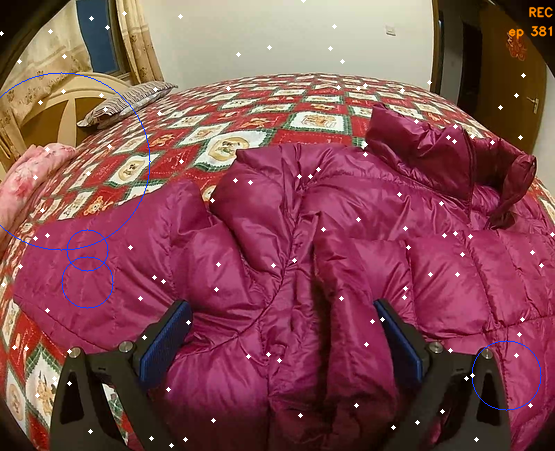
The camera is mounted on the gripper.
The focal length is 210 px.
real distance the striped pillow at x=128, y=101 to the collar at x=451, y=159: 1.30 m
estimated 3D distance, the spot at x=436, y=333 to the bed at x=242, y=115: 0.39 m
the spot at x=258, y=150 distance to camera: 0.15 m
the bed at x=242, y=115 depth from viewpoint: 0.33 m
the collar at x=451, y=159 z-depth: 0.12 m
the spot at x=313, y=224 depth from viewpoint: 0.12 m
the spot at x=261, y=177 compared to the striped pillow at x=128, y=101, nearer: The spot at x=261, y=177
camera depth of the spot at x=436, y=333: 0.08 m
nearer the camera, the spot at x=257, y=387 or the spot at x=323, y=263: The spot at x=257, y=387
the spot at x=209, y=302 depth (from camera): 0.09 m
